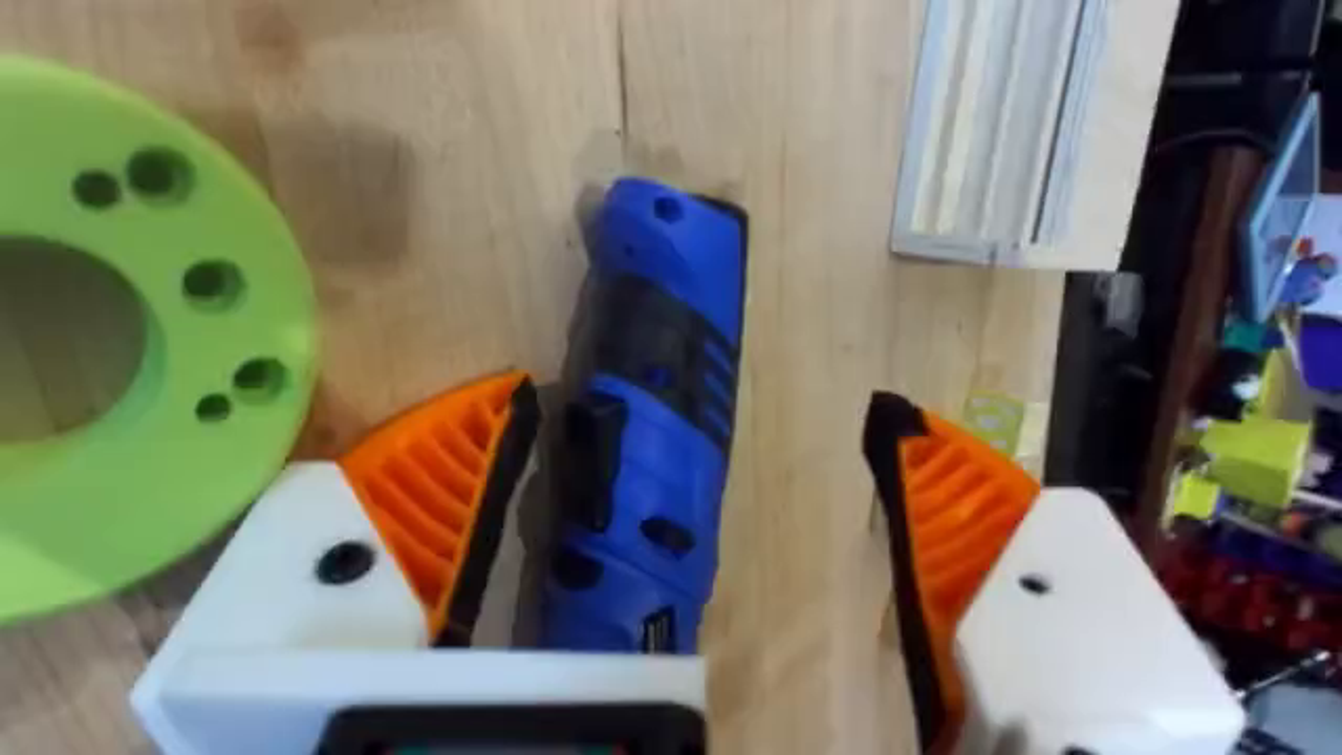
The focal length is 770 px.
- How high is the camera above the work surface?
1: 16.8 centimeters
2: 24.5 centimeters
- 1: 16.8 centimeters
